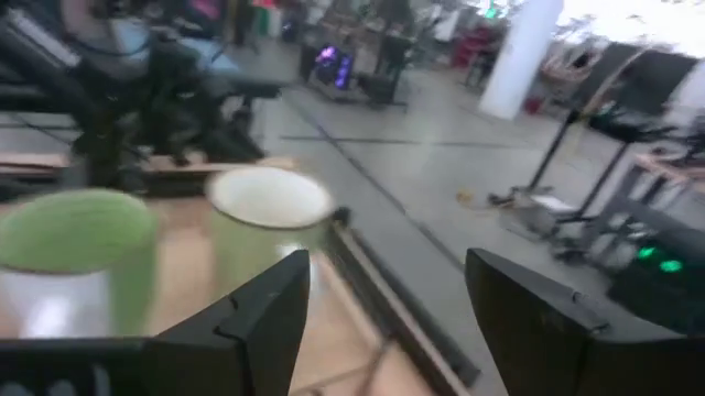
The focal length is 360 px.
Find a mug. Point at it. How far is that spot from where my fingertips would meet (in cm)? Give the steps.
Where the fingertips would meet: at (388, 261), depth ≈ 10.9 cm
Mug: at (280, 197), depth ≈ 28.6 cm
Forward = object depth - fingertip depth = 28.6 - 10.9 = 17.7 cm
Right of the fingertips ≈ -6.9 cm
Down from the fingertips ≈ -2.1 cm
Distance = √(forward² + right² + down²) = √(17.7² + (-6.9)² + (-2.1)²) = 19.1 cm
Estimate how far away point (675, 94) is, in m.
2.384
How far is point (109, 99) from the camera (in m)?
0.526
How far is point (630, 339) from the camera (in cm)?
5.5
